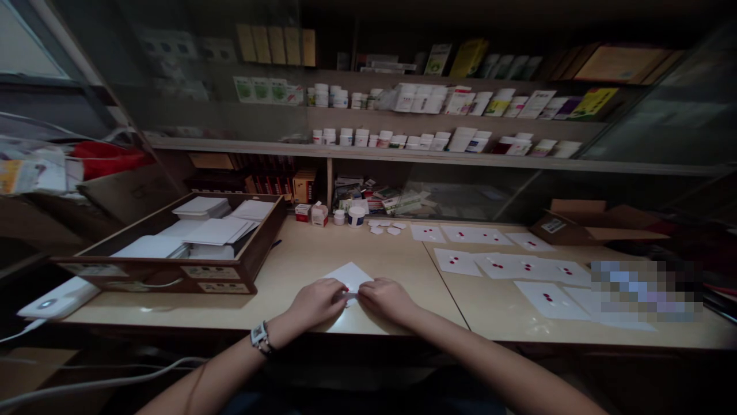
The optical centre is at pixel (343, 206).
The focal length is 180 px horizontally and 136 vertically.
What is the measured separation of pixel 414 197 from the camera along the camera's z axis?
0.638 metres

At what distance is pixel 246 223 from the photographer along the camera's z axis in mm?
491

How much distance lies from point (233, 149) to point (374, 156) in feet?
1.250

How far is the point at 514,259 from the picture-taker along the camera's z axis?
1.720ft

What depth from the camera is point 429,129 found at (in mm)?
497

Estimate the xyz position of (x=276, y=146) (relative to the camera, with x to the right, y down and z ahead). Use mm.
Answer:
(-177, -210, 483)

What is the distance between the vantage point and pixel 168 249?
0.400 m

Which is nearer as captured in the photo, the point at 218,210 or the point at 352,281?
the point at 352,281

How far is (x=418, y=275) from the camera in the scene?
0.451 metres

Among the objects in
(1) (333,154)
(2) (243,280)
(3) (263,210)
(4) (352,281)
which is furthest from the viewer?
(3) (263,210)

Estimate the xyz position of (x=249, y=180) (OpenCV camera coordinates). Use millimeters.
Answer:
(-335, -120, 652)

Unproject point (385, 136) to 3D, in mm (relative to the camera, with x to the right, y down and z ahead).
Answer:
(117, -252, 497)

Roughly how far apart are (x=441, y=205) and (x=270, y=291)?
703 millimetres

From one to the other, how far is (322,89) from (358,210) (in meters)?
0.442

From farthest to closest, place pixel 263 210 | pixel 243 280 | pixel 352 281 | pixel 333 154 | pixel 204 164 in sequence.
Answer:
pixel 204 164 > pixel 263 210 > pixel 333 154 > pixel 352 281 > pixel 243 280

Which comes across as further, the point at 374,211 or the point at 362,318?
the point at 374,211

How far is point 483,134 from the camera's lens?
484 mm

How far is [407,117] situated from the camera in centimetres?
48.5

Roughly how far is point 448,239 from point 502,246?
165 millimetres

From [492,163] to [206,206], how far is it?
832mm

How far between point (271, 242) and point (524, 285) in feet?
2.174

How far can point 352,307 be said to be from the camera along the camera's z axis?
37.4 cm

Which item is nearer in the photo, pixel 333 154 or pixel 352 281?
pixel 352 281
